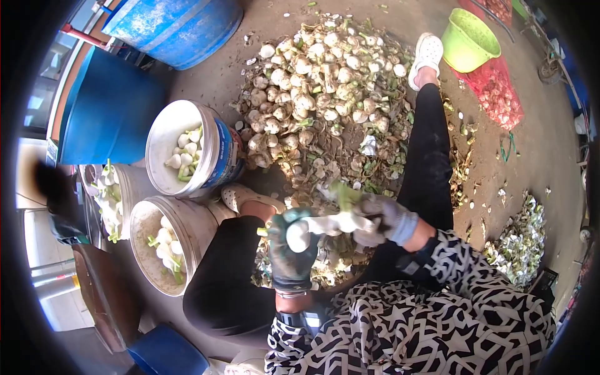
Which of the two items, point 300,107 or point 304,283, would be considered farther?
point 300,107

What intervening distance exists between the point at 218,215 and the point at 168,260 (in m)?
0.244

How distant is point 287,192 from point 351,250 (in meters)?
0.310

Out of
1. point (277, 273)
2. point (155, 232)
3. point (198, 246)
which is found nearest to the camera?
point (277, 273)

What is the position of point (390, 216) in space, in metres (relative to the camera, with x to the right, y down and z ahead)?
(0.135, 0.052, 0.295)

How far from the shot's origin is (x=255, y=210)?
61.8 centimetres

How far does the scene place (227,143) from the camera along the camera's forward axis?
541 millimetres

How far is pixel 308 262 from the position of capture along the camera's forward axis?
32.2 cm

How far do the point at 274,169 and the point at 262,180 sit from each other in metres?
0.060

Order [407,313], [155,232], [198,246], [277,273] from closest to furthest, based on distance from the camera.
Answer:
[407,313] → [277,273] → [198,246] → [155,232]

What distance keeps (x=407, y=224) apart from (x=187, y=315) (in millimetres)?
476

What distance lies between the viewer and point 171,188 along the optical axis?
0.497 meters

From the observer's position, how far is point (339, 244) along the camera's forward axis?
57.9cm

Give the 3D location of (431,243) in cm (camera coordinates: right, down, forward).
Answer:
(22.0, 10.6, 28.5)

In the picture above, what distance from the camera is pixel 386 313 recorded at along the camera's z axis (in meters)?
0.230

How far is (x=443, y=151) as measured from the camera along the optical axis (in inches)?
16.01

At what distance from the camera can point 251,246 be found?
51.7cm

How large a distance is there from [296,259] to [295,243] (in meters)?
0.033

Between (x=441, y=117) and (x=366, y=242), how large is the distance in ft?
1.529

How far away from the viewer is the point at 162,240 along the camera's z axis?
1.565ft

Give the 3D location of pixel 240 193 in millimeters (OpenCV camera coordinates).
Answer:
(-242, 31, 653)

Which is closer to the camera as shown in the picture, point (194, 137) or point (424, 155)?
point (424, 155)

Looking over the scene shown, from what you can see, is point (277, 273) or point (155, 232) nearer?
point (277, 273)
